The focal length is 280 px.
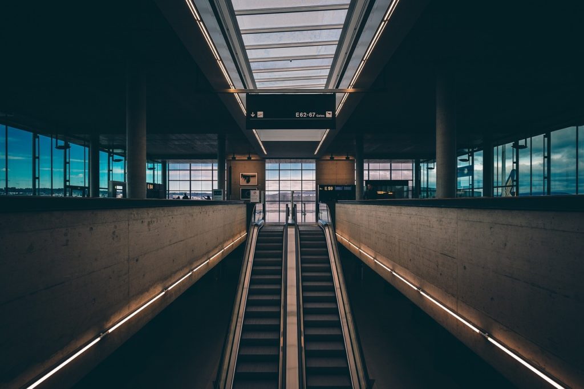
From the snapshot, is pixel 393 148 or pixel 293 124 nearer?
pixel 293 124

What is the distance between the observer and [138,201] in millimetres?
4902

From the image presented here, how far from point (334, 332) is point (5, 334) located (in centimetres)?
684

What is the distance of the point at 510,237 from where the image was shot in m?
3.66

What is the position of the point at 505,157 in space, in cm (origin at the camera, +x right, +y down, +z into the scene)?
(1525, -263, 2002)

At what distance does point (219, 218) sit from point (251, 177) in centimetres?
1540

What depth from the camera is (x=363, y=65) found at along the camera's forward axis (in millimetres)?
8164

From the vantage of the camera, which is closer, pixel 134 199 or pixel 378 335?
pixel 134 199

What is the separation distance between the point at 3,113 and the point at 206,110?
10024 mm

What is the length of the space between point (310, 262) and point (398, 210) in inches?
181

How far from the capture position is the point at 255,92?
27.0 feet

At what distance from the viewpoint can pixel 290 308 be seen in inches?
316

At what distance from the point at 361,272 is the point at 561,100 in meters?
11.3

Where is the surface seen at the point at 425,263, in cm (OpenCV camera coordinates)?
(276, 142, 581)

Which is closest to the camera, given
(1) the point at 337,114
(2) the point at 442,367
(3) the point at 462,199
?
(3) the point at 462,199

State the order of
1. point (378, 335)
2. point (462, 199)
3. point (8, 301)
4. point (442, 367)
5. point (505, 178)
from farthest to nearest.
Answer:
point (505, 178)
point (378, 335)
point (442, 367)
point (462, 199)
point (8, 301)

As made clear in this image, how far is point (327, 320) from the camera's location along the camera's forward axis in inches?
317

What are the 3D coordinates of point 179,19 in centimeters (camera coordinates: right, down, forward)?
(-240, -373, 598)

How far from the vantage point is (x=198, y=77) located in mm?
8898

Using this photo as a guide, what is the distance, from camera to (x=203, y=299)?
36.4ft

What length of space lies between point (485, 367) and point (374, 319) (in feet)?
14.0

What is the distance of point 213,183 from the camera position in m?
30.6
